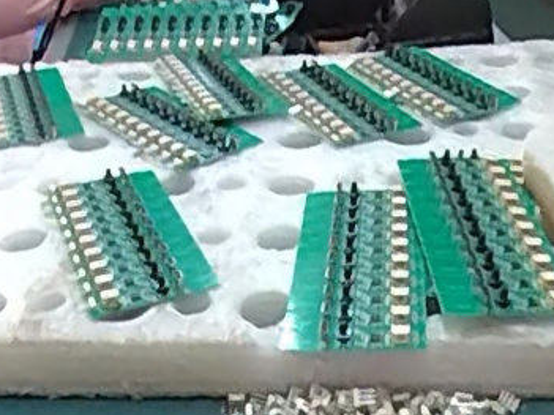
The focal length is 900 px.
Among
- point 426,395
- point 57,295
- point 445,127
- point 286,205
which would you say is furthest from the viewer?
point 445,127

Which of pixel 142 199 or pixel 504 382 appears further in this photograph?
pixel 142 199

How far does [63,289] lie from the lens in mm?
441

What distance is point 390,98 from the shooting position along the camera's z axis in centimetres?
61.9

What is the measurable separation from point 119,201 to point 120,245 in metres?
0.044

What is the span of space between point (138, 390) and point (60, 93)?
317mm

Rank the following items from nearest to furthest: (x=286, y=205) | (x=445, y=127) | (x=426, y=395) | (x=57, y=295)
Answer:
(x=426, y=395) → (x=57, y=295) → (x=286, y=205) → (x=445, y=127)

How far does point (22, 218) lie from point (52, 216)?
23 mm

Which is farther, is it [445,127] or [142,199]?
[445,127]

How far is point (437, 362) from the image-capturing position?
1.274 ft

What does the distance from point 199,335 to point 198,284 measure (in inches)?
1.49

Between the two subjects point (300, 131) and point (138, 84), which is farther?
point (138, 84)

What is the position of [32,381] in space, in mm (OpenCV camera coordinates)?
(-113, 80, 420)

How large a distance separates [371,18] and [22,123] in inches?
12.58

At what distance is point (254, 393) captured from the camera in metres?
0.405

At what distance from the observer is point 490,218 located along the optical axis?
44.5cm

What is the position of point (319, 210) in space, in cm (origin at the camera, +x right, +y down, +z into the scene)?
(2.3, 0.2, 48.7)

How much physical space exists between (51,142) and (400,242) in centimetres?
26.3

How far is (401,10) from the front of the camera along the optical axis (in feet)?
2.495

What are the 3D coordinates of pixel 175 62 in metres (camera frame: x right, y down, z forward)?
(-0.079, -0.113, 0.701)

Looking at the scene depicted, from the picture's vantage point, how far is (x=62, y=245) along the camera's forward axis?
0.482 meters

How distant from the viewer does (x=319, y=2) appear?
0.816 meters

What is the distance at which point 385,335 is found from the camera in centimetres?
38.6
